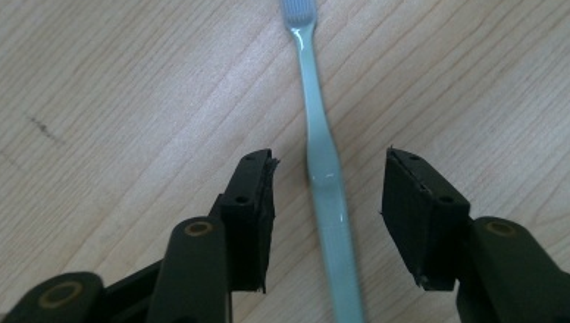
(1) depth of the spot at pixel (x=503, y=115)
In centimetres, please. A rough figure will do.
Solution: 12 centimetres
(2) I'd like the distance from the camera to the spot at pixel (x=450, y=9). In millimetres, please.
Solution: 111 millimetres
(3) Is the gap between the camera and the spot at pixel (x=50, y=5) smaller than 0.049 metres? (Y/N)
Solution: N
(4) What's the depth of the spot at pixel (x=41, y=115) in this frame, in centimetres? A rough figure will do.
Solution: 13 centimetres
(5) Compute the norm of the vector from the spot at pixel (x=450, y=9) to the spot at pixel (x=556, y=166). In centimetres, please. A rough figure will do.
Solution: 7 centimetres
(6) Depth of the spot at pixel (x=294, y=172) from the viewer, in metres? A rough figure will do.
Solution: 0.13 metres
